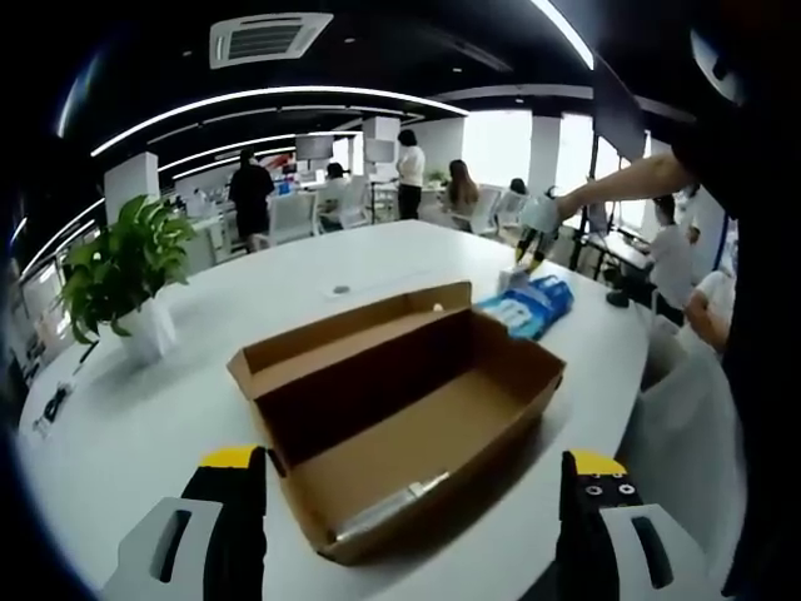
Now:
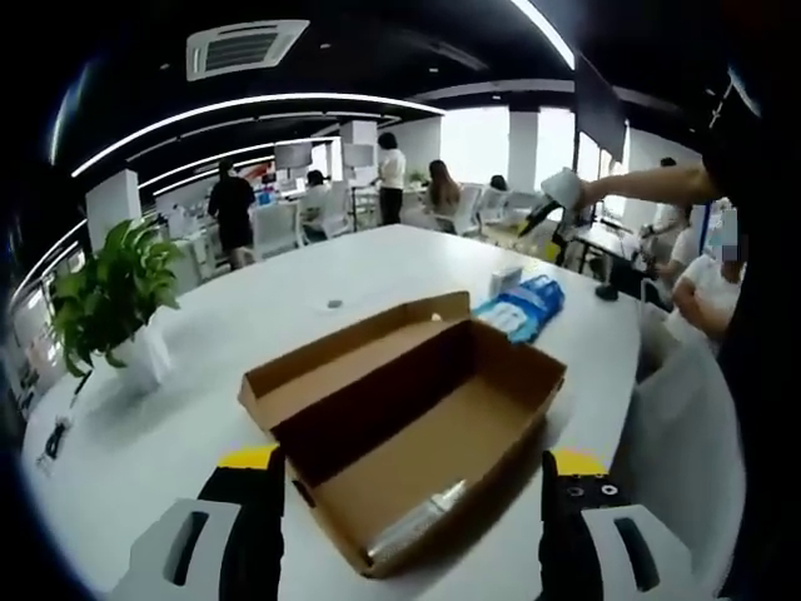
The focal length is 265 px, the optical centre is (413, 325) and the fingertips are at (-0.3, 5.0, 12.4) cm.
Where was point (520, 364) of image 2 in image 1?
[518, 359]
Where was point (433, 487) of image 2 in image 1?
[417, 475]
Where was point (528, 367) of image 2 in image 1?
[527, 362]
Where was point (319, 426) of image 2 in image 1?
[305, 402]
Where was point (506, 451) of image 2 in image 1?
[490, 442]
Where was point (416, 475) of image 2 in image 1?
[400, 460]
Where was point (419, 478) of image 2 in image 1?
[403, 464]
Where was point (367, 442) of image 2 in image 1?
[355, 425]
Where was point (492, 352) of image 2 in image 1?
[492, 345]
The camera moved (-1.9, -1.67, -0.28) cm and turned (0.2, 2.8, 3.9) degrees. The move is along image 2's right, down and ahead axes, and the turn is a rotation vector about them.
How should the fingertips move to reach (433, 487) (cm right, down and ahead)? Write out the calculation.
Match in image 1: (417, 475)
Lens distortion: too large to triangulate
Estimated depth ≈ 24.3 cm
Right of the camera ≈ 2.1 cm
Down from the camera ≈ 17.2 cm
From the fingertips = (right, down, depth) - fingertips = (2.1, 17.2, 24.3) - (-0.3, 5.0, 12.4) = (2.4, 12.2, 11.9) cm
Between the fingers? no
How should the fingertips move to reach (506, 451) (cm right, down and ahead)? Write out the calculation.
Match in image 1: (490, 442)
Lens distortion: too large to triangulate
Estimated depth ≈ 19.5 cm
Right of the camera ≈ 7.7 cm
Down from the camera ≈ 10.5 cm
From the fingertips = (right, down, depth) - fingertips = (7.7, 10.5, 19.5) - (-0.3, 5.0, 12.4) = (8.0, 5.5, 7.1) cm
Between the fingers? no
